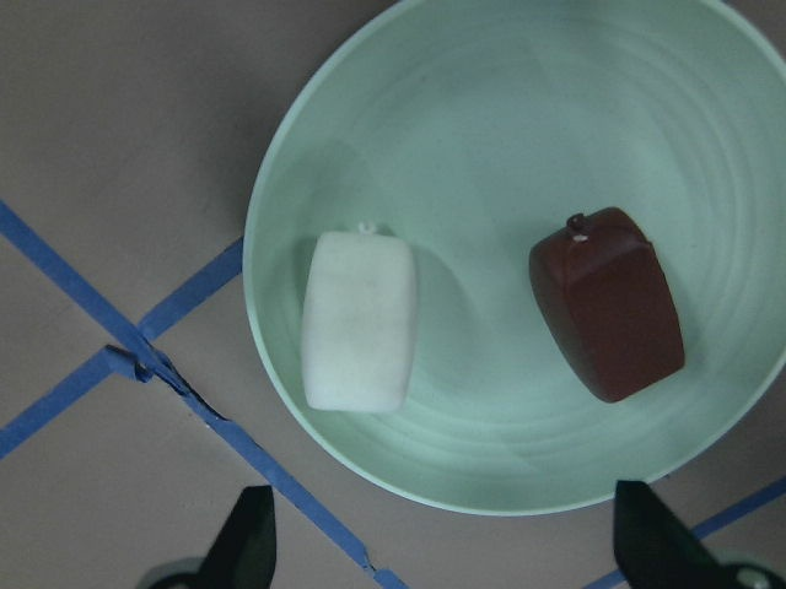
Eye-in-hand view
Question: For someone standing behind the camera and facing the same way, is the dark reddish-brown bun at column 609, row 318 to their left or right of the white bun at column 359, row 320?
Answer: right

Question: If the goal is to get the dark reddish-brown bun at column 609, row 318 farther from the photo's vertical midline, should I tap its right or left side?
Answer: left

